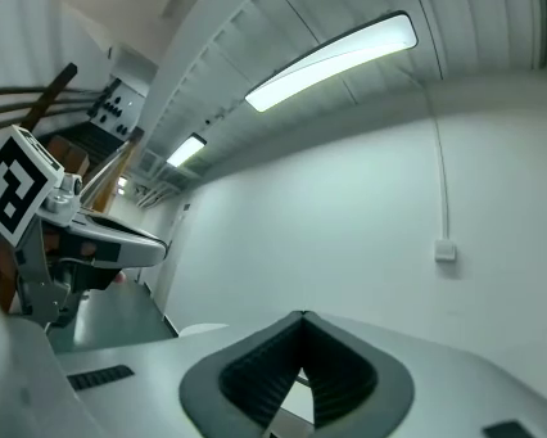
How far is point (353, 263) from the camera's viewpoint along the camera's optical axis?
0.966 m

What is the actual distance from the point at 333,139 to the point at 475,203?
41.88 inches

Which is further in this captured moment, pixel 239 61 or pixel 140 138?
pixel 140 138

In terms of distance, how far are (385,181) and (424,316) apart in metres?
0.735

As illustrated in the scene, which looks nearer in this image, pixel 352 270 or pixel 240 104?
pixel 352 270

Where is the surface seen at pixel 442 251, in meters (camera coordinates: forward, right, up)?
(0.665, 0.743, -0.144)

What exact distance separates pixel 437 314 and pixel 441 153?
2.683ft

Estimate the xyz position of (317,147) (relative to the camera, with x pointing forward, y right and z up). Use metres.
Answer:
(1.481, 0.347, 0.583)

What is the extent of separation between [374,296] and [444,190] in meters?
0.636

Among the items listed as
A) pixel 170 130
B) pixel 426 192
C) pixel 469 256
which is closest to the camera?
pixel 469 256

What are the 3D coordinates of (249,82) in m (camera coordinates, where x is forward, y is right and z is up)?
(1.487, -0.232, 1.164)

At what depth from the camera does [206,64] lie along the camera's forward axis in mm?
1374

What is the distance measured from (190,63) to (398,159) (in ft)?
5.924

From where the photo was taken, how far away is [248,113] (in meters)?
1.841

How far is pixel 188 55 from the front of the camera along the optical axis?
4.285ft

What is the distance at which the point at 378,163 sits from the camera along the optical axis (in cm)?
105.4

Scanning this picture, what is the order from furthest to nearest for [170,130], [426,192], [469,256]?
[170,130], [426,192], [469,256]

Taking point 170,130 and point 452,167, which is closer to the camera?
point 452,167

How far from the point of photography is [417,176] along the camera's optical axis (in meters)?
0.852

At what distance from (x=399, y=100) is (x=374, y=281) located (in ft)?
4.081

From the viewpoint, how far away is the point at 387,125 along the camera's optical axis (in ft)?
3.573

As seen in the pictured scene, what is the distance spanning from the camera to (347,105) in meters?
1.403

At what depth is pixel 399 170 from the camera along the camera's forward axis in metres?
0.939
